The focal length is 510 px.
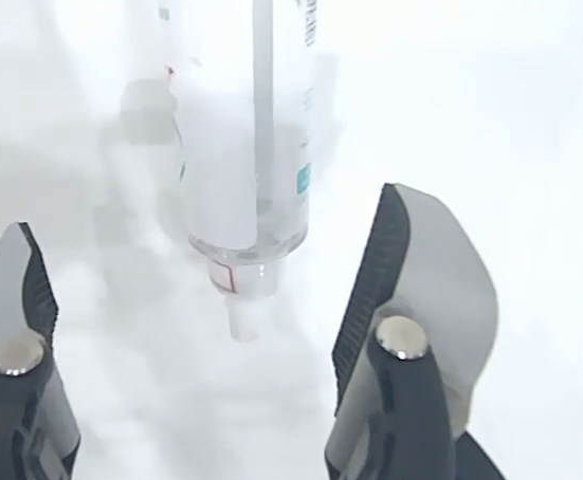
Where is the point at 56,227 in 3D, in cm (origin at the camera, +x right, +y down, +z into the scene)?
(-9.0, -0.2, 18.7)

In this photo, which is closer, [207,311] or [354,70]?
[354,70]

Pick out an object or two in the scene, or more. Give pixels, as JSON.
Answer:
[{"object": "clear bottle", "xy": [241, 81]}]

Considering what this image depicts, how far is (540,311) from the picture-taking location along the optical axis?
230 mm

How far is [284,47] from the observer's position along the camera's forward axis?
0.393 feet

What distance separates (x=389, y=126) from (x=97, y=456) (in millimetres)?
229

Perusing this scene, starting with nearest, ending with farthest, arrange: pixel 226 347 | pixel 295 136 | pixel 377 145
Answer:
pixel 295 136 < pixel 377 145 < pixel 226 347

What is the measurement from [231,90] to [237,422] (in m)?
0.190

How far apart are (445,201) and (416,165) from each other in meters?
0.020

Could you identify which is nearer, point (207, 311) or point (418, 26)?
point (418, 26)

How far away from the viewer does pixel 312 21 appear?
0.410 feet

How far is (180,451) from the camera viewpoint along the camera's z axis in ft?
0.903

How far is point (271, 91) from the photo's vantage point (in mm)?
125

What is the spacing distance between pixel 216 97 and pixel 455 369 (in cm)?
8.1

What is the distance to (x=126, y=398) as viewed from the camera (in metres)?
0.248

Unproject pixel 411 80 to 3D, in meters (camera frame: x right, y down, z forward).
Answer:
(0.037, -0.049, 0.164)

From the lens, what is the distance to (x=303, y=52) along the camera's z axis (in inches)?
4.91

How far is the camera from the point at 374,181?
7.29 inches
